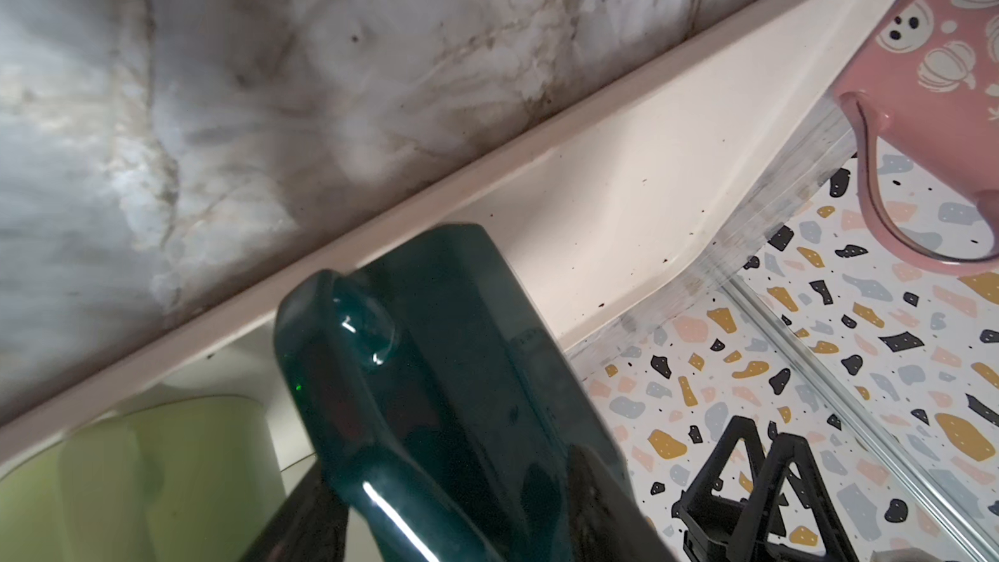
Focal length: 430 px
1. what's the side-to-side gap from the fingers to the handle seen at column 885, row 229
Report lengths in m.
My estimate is 0.213 m right.
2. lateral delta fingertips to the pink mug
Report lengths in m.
0.229 m right.
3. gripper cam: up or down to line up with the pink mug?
Up, in the image.
